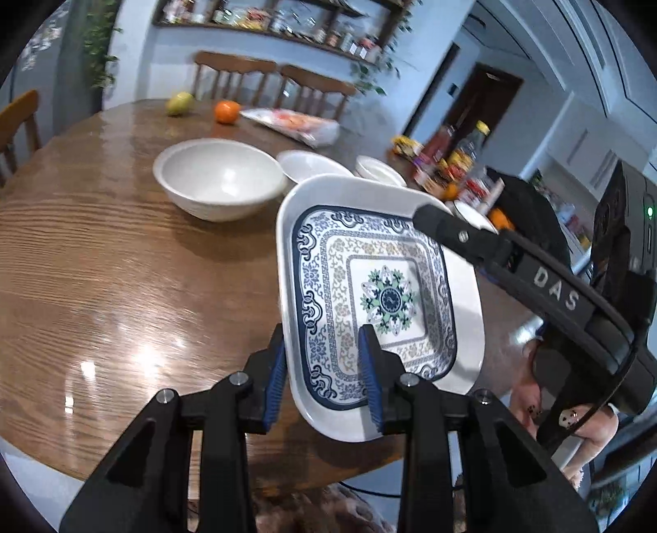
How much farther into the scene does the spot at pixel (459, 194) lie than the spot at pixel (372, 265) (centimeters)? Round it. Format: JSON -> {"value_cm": 40}
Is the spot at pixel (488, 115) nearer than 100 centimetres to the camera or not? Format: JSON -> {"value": false}
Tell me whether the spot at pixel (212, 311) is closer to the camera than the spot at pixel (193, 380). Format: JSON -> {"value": false}
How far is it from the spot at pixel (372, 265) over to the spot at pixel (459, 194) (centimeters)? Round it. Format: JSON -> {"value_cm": 53}
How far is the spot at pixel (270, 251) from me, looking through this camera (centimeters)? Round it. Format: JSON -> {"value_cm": 25}
